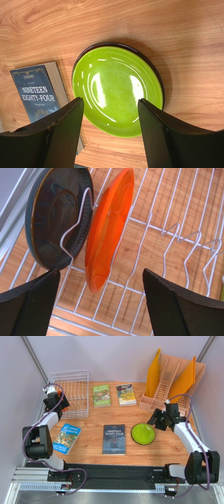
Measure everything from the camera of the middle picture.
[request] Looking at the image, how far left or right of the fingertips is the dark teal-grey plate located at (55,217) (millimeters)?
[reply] From here, 51 mm to the left.
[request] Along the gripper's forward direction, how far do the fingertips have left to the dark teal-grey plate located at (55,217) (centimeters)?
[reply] Approx. 6 cm.
